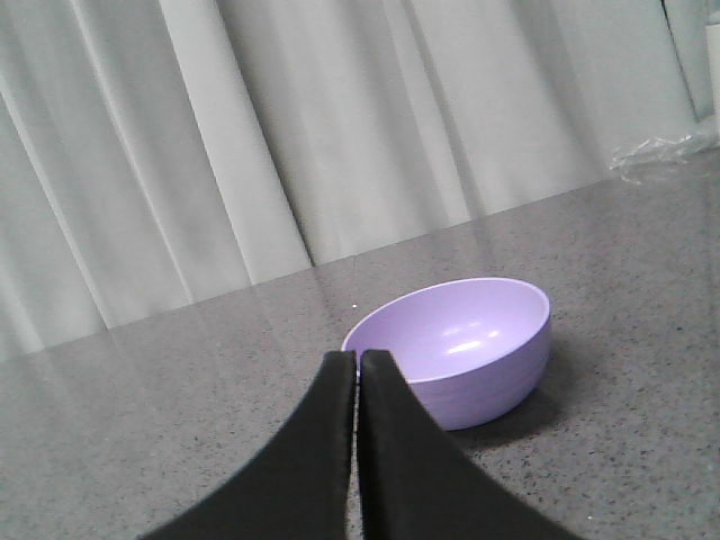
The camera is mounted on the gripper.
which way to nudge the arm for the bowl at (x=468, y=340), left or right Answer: Confirmed: right.
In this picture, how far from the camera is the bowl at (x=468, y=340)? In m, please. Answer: 0.397 meters or so.
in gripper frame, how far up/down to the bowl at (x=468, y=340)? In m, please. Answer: It's 0.130 meters down in the gripper's frame.
